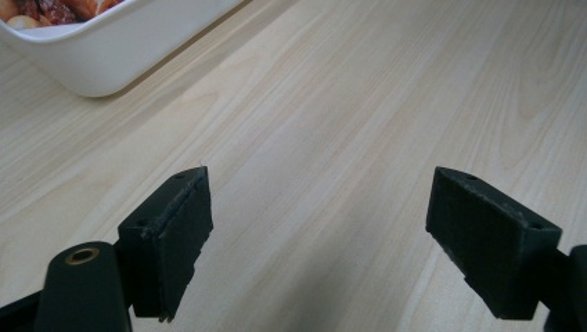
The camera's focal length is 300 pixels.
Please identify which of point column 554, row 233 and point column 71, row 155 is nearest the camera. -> Point column 554, row 233.
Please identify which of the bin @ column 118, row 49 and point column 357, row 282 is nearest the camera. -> Point column 357, row 282.
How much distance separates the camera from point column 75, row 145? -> 17 cm.
